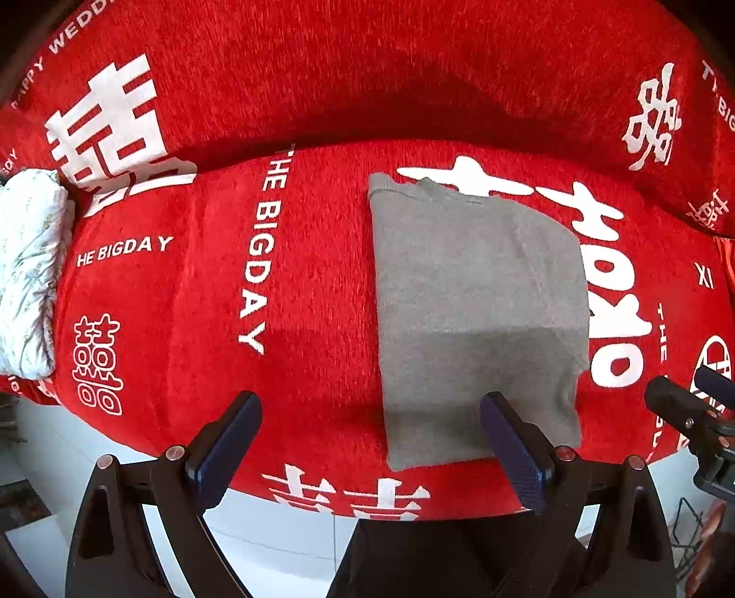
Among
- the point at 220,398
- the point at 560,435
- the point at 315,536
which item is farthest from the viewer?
the point at 315,536

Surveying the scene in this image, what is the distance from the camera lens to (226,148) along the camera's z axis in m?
0.334

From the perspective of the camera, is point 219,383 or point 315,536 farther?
point 315,536

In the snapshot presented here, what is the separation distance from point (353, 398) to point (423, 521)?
0.214 m

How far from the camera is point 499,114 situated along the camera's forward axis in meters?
0.264

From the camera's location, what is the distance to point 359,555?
278 millimetres

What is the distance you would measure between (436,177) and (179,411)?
1.538 ft

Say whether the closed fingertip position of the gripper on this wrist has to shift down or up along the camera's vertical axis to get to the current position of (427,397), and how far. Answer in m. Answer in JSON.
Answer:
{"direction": "down", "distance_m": 0.041}

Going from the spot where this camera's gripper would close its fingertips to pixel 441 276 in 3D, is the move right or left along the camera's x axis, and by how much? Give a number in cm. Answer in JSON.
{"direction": "right", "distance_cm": 6.7}

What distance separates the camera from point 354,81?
242 millimetres

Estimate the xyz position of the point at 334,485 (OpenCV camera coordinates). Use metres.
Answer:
(-0.041, 0.200, 0.285)

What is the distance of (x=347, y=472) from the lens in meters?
0.281

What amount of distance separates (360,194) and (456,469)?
34.4 centimetres

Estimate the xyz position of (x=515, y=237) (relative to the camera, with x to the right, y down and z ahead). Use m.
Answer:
(0.155, -0.080, 0.264)

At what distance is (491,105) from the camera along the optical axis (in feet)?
0.828

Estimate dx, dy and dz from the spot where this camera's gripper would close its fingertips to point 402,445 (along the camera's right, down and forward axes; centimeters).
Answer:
(3.1, 8.9, 11.2)

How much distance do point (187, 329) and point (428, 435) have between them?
12.83 inches

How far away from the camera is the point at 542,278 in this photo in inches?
9.94

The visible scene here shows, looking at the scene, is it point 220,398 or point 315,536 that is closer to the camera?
point 220,398

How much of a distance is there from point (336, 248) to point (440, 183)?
159 millimetres

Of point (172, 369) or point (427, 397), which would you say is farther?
point (172, 369)

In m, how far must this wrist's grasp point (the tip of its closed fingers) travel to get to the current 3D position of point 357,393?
0.162

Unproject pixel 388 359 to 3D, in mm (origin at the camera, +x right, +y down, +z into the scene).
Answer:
(17, 41, 249)

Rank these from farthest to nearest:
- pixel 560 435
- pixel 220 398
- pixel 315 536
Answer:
pixel 315 536 > pixel 220 398 > pixel 560 435

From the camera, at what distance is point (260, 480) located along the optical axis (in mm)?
296

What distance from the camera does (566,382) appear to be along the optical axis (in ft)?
0.764

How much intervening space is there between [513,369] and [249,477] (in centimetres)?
33.6
